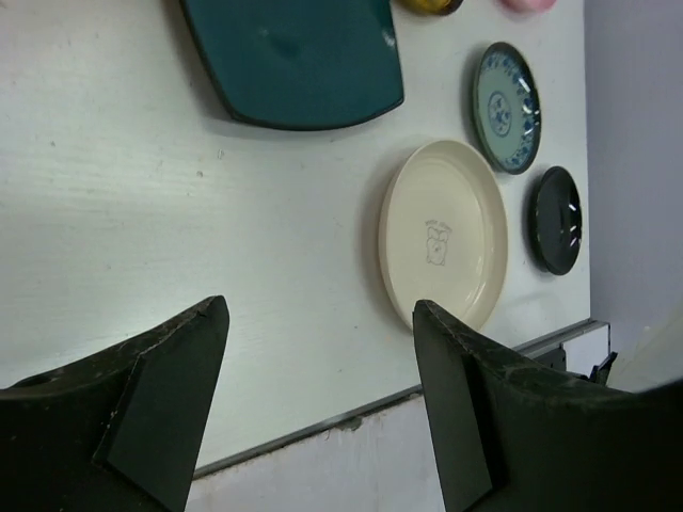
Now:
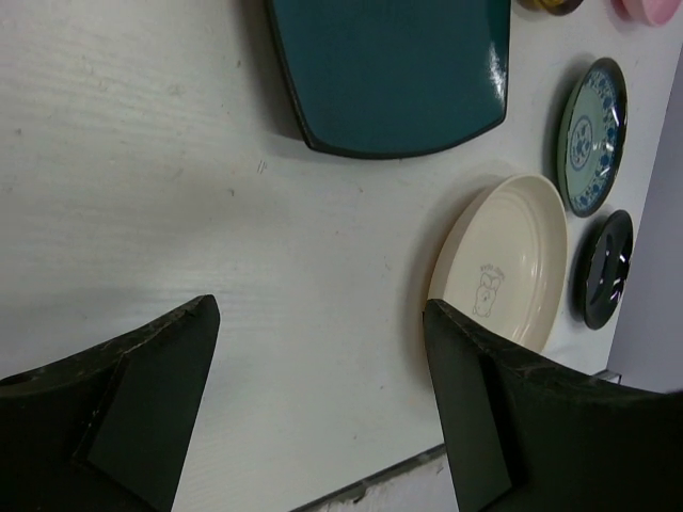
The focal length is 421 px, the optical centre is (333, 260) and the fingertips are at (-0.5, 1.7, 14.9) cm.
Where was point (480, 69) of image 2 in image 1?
[377, 58]
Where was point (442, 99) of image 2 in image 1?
[348, 86]
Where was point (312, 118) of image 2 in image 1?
[232, 96]
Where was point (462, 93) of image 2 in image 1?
[365, 80]
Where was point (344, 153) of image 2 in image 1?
[267, 125]
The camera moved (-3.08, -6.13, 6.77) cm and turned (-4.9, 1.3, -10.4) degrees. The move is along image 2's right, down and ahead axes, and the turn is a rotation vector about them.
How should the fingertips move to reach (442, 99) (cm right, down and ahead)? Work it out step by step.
Match in image 1: (348, 86)
Lens distortion: small
Without the rotation = (348, 86) rotated by (4.9, -1.3, 10.4) degrees = (375, 48)
Parallax in x = 375 − 442 = -67 px
Pixels from centre = 375 − 333 = 42 px
Depth = (focal length × move right − pixels from centre × move ahead) ÷ parallax = (421 × (-3.08) − 42 × 6.77) ÷ (-67) = (-1296.68 − 284.34) ÷ (-67) = -1581.02 ÷ (-67) = 23.6 cm
Right of the camera = (x − centre x) × depth ÷ focal length = (442 − 333) × 23.6 ÷ 421 = 6.1 cm
Down from the camera = (y − centre y) × depth ÷ focal length = (99 − 260) × 23.6 ÷ 421 = -9.0 cm
From the fingertips = (right, down, depth) − fingertips = (6.1, -9.0, 23.6) − (-0.5, 1.7, 14.9) = (6.6, -10.7, 8.7) cm
Between the fingers? no
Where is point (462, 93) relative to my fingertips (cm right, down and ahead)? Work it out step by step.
Match in image 1: (365, 80)
Lens distortion: small
Without the rotation = (365, 80) rotated by (4.9, -1.3, 10.4) degrees = (393, 45)
Parallax in x = 393 − 462 = -69 px
Pixels from centre = 393 − 333 = 60 px
Depth = (focal length × move right − pixels from centre × move ahead) ÷ parallax = (421 × (-3.08) − 60 × 6.77) ÷ (-69) = (-1296.68 − 406.2) ÷ (-69) = -1702.88 ÷ (-69) = 24.7 cm
Right of the camera = (x − centre x) × depth ÷ focal length = (462 − 333) × 24.7 ÷ 421 = 7.6 cm
Down from the camera = (y − centre y) × depth ÷ focal length = (93 − 260) × 24.7 ÷ 421 = -9.8 cm
From the fingertips = (right, down, depth) − fingertips = (7.6, -9.8, 24.7) − (-0.5, 1.7, 14.9) = (8.1, -11.5, 9.8) cm
Between the fingers? no
